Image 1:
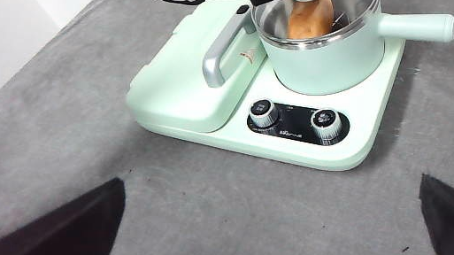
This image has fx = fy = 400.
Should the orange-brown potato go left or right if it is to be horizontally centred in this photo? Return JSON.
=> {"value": "left"}
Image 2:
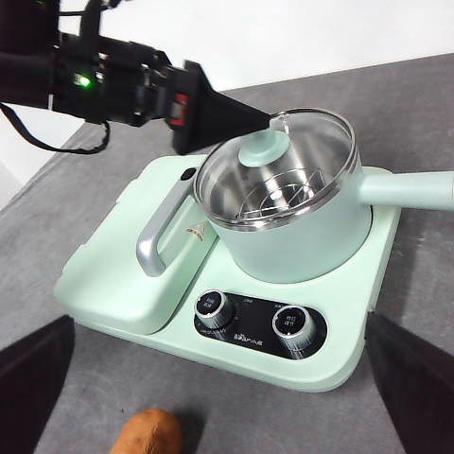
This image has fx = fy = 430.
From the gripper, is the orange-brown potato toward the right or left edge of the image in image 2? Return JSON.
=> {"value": "left"}
